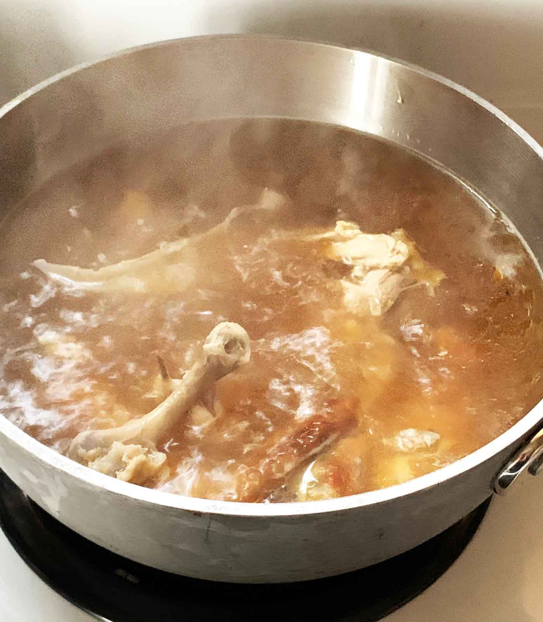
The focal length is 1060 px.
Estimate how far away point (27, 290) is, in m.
0.53
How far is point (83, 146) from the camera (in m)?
0.62
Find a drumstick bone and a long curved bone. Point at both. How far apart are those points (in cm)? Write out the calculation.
Drumstick bone: at (178, 402), depth ≈ 46.8 cm
Long curved bone: at (155, 259), depth ≈ 53.9 cm
Offset in the image plane ≈ 6.9 cm
Depth offset = 53.9 − 46.8 = 7.1 cm
Distance = √(offset in the image plane² + depth offset²) = √(6.9² + 7.1²) = 9.9 cm
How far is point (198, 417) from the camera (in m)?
0.47
